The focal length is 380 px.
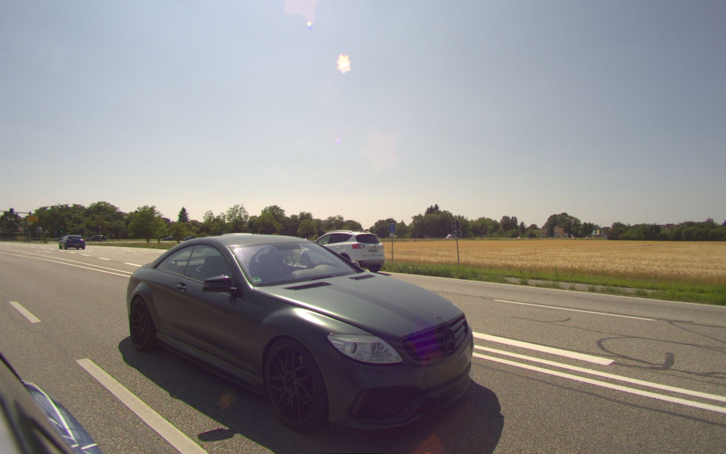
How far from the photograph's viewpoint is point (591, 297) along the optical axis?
31.3 feet

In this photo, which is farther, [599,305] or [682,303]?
[682,303]

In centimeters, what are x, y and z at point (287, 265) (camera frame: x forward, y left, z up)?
(533, 98, -55)

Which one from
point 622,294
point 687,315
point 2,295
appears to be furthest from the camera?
point 622,294

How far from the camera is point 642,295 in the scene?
10.7m

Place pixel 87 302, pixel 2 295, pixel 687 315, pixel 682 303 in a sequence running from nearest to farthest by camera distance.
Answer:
pixel 687 315
pixel 87 302
pixel 682 303
pixel 2 295

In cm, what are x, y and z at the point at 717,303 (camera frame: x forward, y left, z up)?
(920, -878, -183)

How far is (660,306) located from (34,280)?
59.3ft

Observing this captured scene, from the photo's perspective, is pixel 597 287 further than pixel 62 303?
Yes

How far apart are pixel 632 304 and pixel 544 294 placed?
193 cm

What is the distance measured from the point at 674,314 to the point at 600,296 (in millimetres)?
2650

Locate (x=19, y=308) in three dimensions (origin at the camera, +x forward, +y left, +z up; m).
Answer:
(7.72, 6.93, -1.65)

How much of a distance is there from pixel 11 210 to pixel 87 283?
9230 centimetres

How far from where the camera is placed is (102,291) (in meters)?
9.89

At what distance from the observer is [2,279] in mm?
13264

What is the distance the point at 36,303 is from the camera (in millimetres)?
8247

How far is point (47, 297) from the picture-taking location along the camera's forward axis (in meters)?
9.15

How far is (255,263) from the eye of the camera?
208 inches

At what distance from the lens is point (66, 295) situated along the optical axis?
30.4 ft

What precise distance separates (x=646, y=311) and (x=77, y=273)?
18.2 metres

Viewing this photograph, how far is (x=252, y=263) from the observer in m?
5.27

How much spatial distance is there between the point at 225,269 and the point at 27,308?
5308 millimetres

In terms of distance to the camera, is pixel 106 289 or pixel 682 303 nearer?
pixel 682 303
